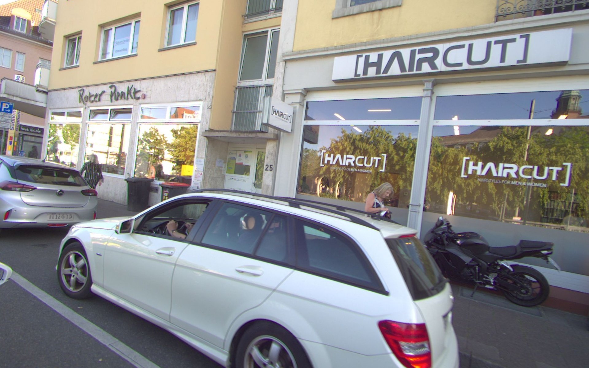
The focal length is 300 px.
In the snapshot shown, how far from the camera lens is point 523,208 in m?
9.13

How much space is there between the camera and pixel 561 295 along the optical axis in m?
4.71

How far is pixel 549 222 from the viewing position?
28.3 ft

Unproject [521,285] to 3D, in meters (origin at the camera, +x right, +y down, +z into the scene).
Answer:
(3.36, 1.34, 4.51)

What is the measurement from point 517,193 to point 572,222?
5.02 feet

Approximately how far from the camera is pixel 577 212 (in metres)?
7.93

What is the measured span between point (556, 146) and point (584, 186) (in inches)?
50.5

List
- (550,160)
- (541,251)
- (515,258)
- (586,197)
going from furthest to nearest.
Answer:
(550,160), (586,197), (515,258), (541,251)

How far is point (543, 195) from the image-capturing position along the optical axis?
8.84 metres

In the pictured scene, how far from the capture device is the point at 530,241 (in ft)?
14.8

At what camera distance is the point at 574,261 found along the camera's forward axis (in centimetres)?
480

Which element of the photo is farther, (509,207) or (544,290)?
(509,207)

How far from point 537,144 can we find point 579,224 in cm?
249

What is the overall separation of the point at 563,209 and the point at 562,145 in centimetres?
182

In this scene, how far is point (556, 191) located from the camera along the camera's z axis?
8.74m

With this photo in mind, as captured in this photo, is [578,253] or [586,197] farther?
[586,197]

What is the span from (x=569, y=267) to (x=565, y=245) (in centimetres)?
33

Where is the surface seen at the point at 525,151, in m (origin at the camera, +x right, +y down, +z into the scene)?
(6.97, -1.19, 9.18)

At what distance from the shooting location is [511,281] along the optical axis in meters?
4.58

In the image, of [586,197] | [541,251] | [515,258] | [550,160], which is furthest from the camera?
[550,160]

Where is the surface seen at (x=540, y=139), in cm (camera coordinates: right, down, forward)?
(725, -151, 895)

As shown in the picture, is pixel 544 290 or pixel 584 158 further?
pixel 584 158

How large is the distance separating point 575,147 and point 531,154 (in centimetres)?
103
